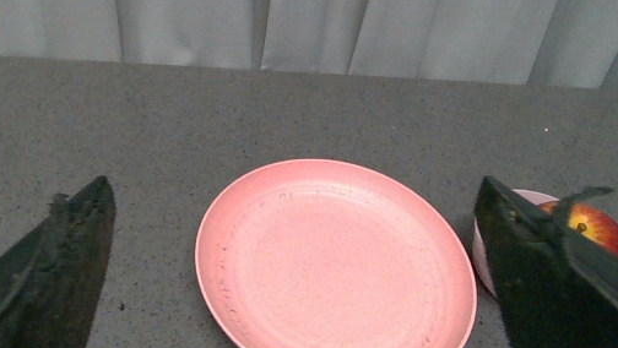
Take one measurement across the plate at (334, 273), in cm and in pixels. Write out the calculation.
Real size ≈ 22.2 cm
Edge pixels: (198, 274), (472, 274)
Apparent size = 472 - 198 = 274 px
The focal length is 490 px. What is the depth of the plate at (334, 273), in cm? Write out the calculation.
Distance from the camera = focal length * real size / apparent size = 490 * 22.2 / 274 = 39.7 cm
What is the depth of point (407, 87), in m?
0.691
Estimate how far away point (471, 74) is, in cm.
71.5
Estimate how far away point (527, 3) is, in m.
0.653
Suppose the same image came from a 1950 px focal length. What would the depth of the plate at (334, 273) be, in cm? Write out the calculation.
Distance from the camera = focal length * real size / apparent size = 1950 * 22.2 / 274 = 158.0 cm
